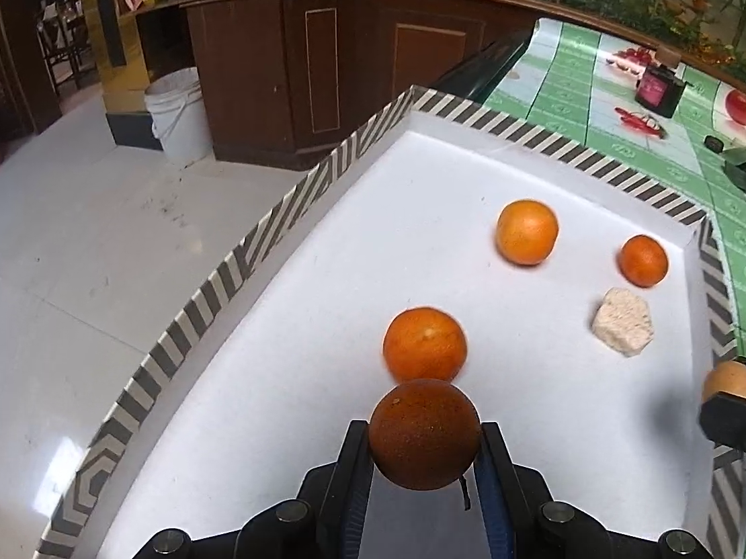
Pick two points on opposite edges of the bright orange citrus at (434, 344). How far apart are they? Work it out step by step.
Actual span ≈ 3.1 cm
Edge pixels: (382, 346), (466, 343)
Span in the image = √((466 − 382)² + (346 − 343)²) = 84 px
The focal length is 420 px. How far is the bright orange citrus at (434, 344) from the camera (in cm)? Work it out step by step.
Depth = focal length × actual span ÷ span in the image = 420 × 3.1 ÷ 84 = 15.5 cm
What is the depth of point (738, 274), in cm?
25.2
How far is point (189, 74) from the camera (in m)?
1.294
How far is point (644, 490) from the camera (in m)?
0.155
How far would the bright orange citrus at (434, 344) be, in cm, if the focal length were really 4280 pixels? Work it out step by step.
Depth = focal length × actual span ÷ span in the image = 4280 × 3.1 ÷ 84 = 158.0 cm
